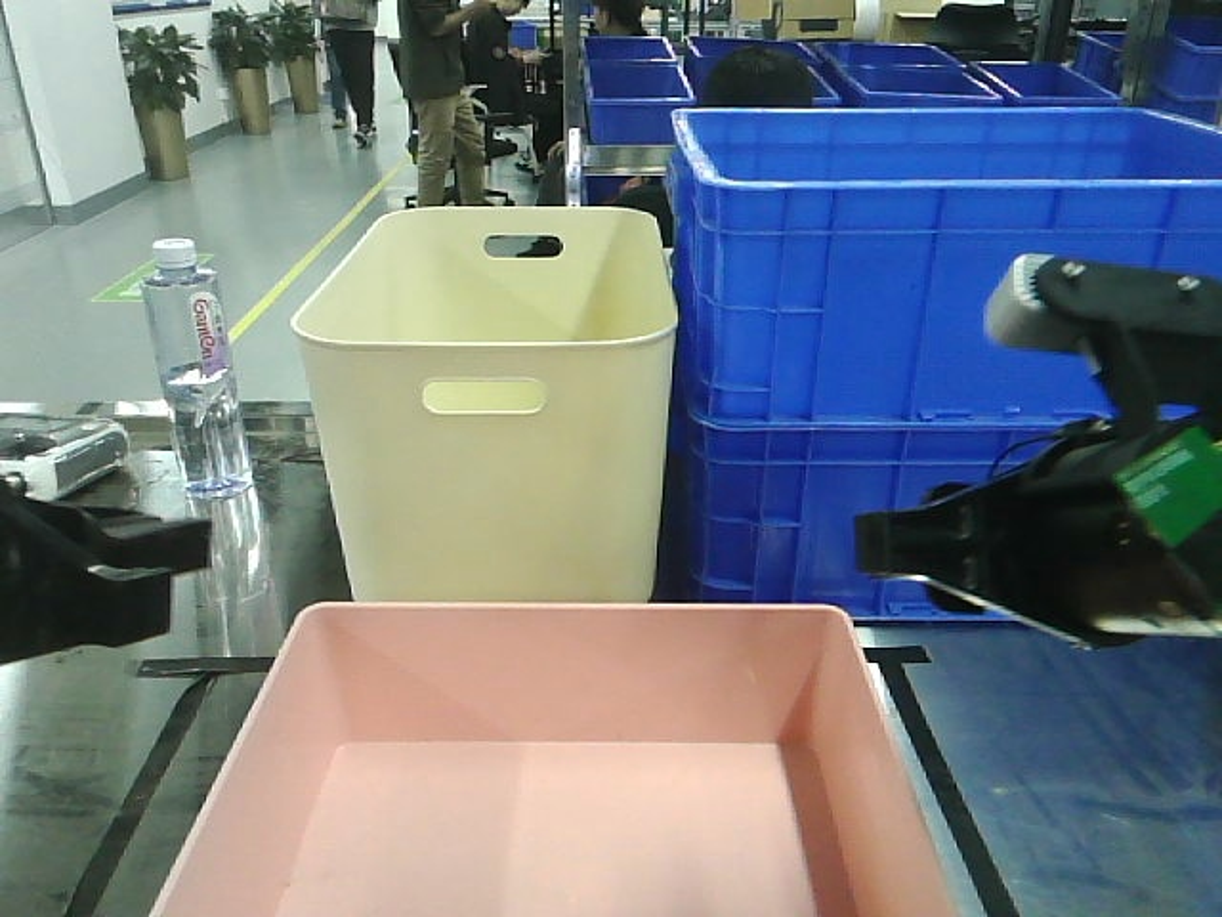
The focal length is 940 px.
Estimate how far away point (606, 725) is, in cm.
58.5
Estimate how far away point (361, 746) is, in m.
0.588
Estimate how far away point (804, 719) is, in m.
0.583
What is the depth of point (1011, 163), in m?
0.848
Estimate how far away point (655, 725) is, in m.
0.585
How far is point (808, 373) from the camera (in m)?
0.616
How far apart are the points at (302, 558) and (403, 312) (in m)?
0.260
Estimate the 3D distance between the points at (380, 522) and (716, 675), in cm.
24.8
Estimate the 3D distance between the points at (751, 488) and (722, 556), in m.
0.061
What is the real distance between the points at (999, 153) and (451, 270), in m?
0.518
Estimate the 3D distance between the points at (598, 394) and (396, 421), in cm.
13.1
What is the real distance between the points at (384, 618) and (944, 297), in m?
0.401
